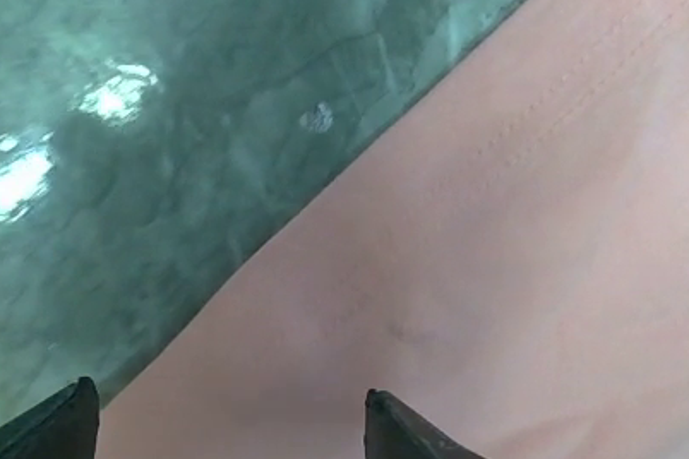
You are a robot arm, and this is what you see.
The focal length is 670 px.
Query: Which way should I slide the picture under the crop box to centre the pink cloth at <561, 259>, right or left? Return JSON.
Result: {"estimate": "left"}
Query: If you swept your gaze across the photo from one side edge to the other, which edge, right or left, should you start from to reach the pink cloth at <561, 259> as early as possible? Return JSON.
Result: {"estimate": "right"}
